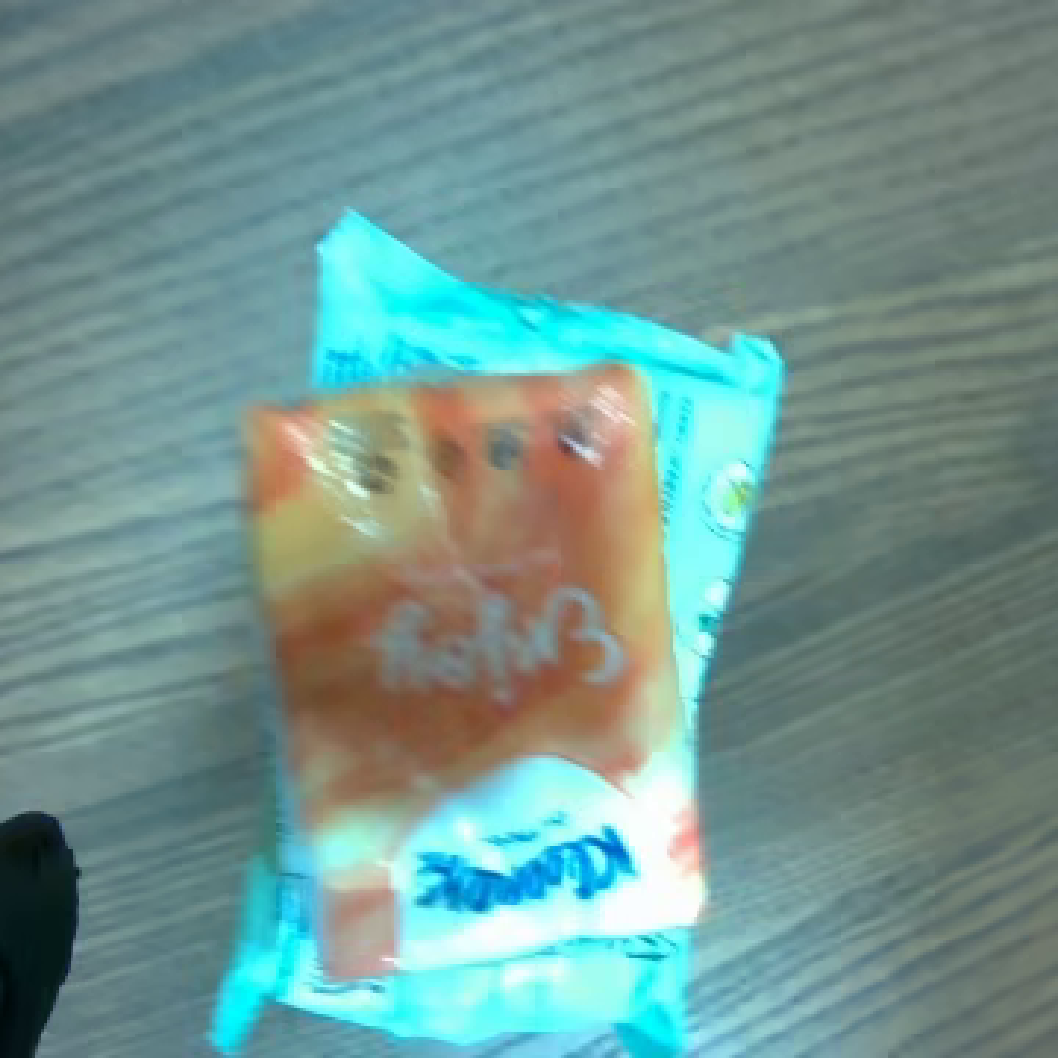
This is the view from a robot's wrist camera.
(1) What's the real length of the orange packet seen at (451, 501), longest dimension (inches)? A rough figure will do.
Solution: 3 in.
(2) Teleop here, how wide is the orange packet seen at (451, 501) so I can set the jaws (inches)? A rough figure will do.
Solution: 2 in.
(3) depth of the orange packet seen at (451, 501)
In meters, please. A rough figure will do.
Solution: 0.12 m.
